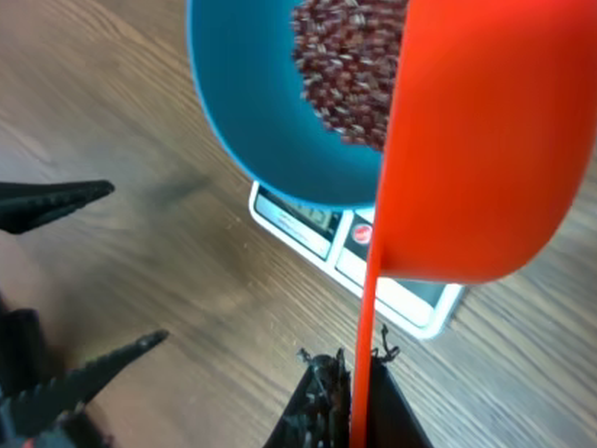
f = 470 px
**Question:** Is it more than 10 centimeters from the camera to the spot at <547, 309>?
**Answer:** yep

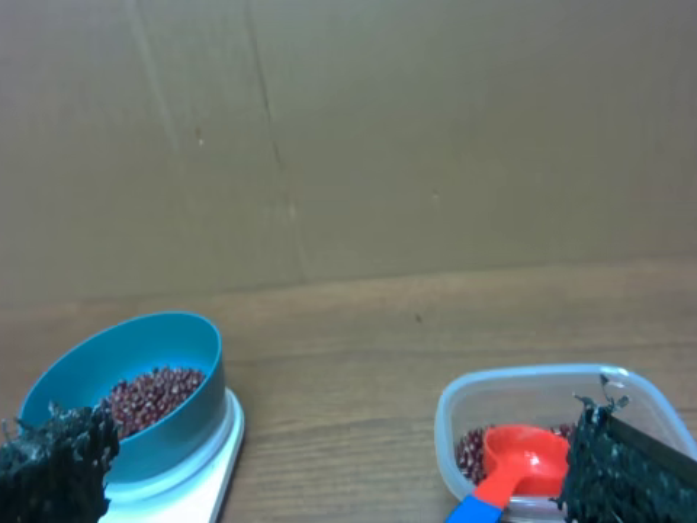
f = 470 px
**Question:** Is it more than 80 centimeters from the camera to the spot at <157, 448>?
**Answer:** nope

